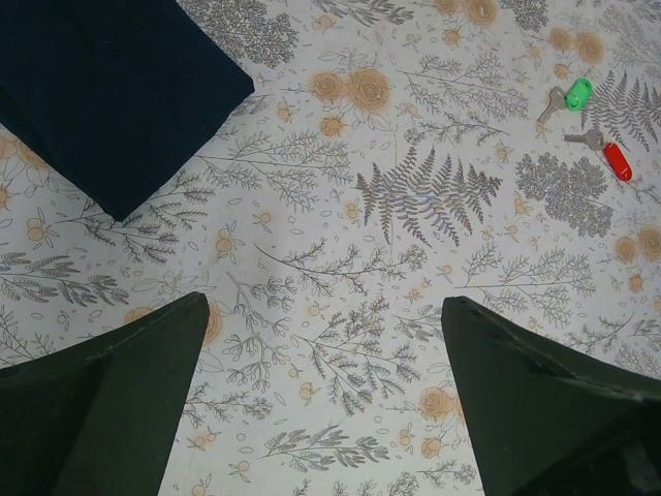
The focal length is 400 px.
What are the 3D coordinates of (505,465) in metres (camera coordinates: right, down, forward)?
(0.043, 0.053, 0.099)

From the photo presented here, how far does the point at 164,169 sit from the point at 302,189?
4.48 inches

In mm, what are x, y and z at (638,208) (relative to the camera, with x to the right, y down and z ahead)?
(350, -52, 454)

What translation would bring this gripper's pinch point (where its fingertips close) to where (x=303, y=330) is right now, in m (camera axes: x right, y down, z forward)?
(-0.022, 0.046, 0.193)

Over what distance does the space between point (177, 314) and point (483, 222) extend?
0.35 m

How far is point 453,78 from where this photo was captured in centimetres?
41.2

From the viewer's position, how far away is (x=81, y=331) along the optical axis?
300mm

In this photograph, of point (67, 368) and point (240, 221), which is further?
point (240, 221)

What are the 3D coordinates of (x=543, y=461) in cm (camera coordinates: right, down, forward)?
(4.3, 4.3, 8.2)

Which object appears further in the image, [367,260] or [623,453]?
[367,260]

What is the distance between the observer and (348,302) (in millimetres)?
355

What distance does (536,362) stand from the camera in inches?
3.35

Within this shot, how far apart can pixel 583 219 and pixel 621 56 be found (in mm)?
219

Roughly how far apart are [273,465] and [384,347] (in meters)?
0.13

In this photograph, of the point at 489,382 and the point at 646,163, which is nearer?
the point at 489,382

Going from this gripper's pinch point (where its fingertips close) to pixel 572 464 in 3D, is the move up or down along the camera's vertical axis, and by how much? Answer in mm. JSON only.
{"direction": "down", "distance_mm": 20}

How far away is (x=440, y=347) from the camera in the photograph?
1.220 ft

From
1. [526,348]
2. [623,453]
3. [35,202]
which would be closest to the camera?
[623,453]

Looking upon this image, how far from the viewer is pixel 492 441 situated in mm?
108

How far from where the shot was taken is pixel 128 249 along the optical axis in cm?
31.5

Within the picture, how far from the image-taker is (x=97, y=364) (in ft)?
0.27

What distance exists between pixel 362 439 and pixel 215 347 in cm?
14.8

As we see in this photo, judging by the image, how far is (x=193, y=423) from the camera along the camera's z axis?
31.2 cm

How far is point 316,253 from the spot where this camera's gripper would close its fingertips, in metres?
0.20

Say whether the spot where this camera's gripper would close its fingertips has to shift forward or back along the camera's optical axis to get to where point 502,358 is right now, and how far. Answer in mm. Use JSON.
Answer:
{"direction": "back", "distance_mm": 48}

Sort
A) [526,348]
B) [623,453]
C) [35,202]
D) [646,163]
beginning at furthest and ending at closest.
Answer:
[646,163], [35,202], [526,348], [623,453]

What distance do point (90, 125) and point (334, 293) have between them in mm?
229
